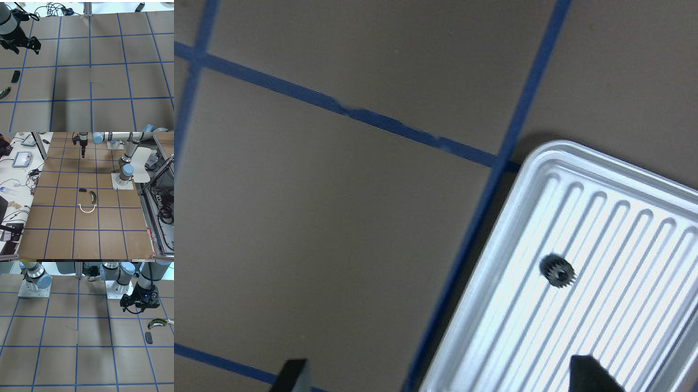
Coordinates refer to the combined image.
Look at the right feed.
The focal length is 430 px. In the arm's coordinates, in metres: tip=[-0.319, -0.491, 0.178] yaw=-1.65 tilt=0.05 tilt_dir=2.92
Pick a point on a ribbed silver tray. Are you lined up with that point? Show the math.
Ribbed silver tray: at (542, 155)
Spot straight below the gripper: (422, 245)
Offset right in the picture ≈ 0.094 m
Offset up in the picture ≈ 0.072 m
Picture right, in the arm's axes = (cos(yaw), sin(yaw)) = (cos(-1.65), sin(-1.65)) = (-0.079, -0.997)
Picture up, in the arm's axes = (-sin(yaw), cos(yaw)) = (0.997, -0.079)
Move = offset right × picture right + offset up × picture up = 0.094 × (-0.079, -0.997) + 0.072 × (0.997, -0.079) = (0.064, -0.099) m
Target = tip + move = (-0.319, -0.491) + (0.064, -0.099) = (-0.255, -0.590) m
Distance to move = √(0.064² + (-0.099)²) = 0.118 m
Lined up (within 0.02 m)? 0.118 ≥ 0.02, so no
